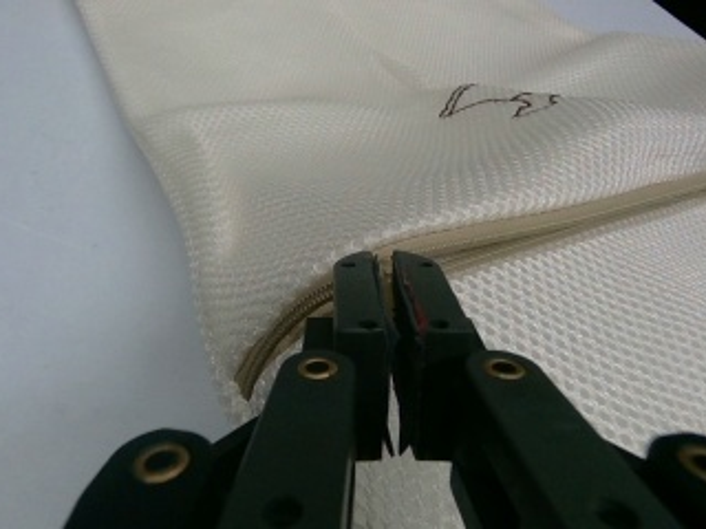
(1) camera to the point at 557,278 distance pls
Measure in mm. Roughly is fine.
Solution: Depth: 179 millimeters.
(2) What's the straight distance from the point at 479,65 over to the point at 9,225 in mm? Roughly is fine.
Solution: approx 323 millimeters
(3) Say whether the point at 515,380 is located less than 100 millimeters from the camera that shot this.
Solution: Yes.
